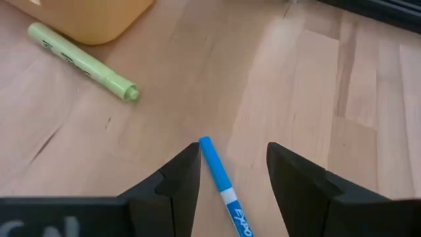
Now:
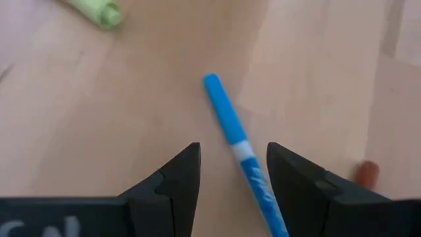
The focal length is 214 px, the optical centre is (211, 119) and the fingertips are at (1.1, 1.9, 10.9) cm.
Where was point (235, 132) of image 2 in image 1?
[223, 181]
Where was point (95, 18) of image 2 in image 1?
[121, 95]
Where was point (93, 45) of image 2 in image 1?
[116, 113]
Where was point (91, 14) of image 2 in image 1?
[118, 92]
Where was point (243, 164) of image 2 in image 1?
[228, 207]
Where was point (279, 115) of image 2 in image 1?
[257, 166]
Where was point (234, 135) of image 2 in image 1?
[222, 183]
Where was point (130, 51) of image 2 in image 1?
[145, 117]
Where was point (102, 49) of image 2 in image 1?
[123, 116]
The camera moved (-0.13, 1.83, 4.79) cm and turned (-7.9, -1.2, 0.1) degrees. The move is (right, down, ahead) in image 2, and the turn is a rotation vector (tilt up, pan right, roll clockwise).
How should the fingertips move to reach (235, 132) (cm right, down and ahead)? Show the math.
Same point in image 1: (223, 181)
Lens distortion: small
Corrected for the turn = (223, 181) rotated by (7.9, 1.2, -0.1) degrees = (227, 150)
Parallax in y = 150 - 132 = 18 px
Pixels from centre = 150 - 119 = 31 px
Depth = (focal length * move down - pixels from centre * move ahead) / parallax = (214 * 1.83 - 31 * 4.79) / 18 = (391.62 - 148.49) / 18 = 243.13 / 18 = 13.5 cm
Right of the camera = (x - centre x) * depth / focal length = (235 - 211) * 13.5 / 214 = 1.5 cm
Down from the camera = (y - centre y) * depth / focal length = (132 - 119) * 13.5 / 214 = 0.8 cm
From the fingertips = (right, down, depth) - fingertips = (1.5, 0.8, 13.5) - (1.1, 1.9, 10.9) = (0.4, -1.1, 2.6) cm
Between the fingers? no
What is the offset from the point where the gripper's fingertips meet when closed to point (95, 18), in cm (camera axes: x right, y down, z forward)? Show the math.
Same point in image 1: (121, 95)
Lens distortion: small
Corrected for the turn = (121, 95) rotated by (7.9, 1.2, -0.1) degrees = (124, 65)
Parallax in y = 65 - 18 = 47 px
Pixels from centre = 65 - 119 = -54 px
Depth = (focal length * move down - pixels from centre * move ahead) / parallax = (214 * 1.83 - (-54) * 4.79) / 47 = (391.62 - (-258.66)) / 47 = 650.28 / 47 = 13.8 cm
Right of the camera = (x - centre x) * depth / focal length = (95 - 211) * 13.8 / 214 = -7.5 cm
Down from the camera = (y - centre y) * depth / focal length = (18 - 119) * 13.8 / 214 = -6.5 cm
From the fingertips = (right, down, depth) - fingertips = (-7.5, -6.5, 13.8) - (1.1, 1.9, 10.9) = (-8.6, -8.4, 2.9) cm
Between the fingers? no
